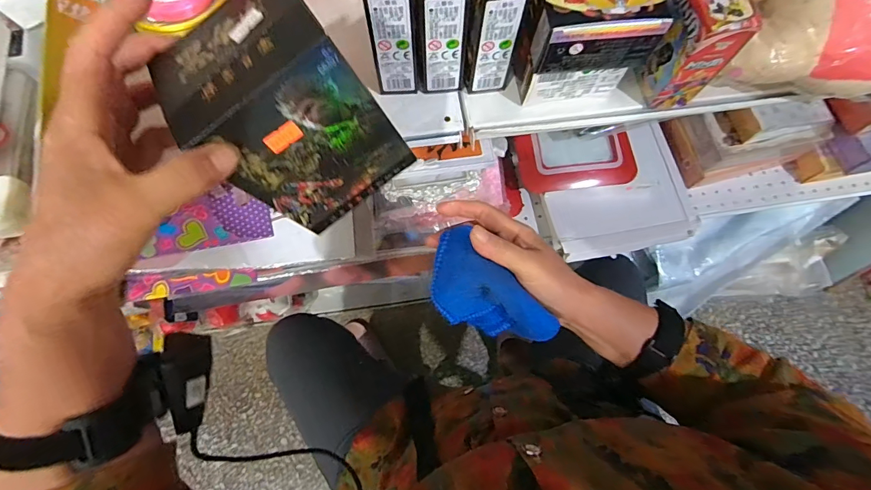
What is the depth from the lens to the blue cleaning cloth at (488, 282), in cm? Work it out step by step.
Edges: (444, 229), (546, 341)
Actual size across the view ≈ 13.7 cm
Size in the image = √((546 - 444)² + (341 - 229)²) = 151 px
Focal length ≈ 430 px
Depth = focal length · actual size / size in the image = 430 · 13.7 / 151 = 39.0 cm
